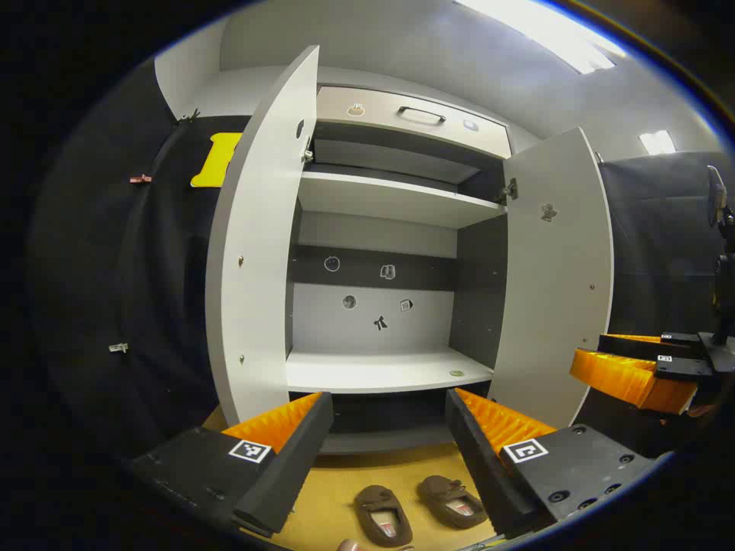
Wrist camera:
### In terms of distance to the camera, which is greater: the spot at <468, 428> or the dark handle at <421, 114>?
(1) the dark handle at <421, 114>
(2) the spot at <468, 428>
(1)

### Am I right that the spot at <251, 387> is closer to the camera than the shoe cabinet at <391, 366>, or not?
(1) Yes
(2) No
(1)

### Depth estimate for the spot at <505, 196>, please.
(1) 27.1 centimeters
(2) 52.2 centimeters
(2)

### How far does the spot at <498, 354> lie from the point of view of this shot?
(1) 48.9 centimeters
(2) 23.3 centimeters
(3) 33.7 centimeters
(1)

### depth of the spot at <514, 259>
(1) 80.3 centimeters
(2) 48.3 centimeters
(2)

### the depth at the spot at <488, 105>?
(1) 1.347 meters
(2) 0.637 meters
(1)

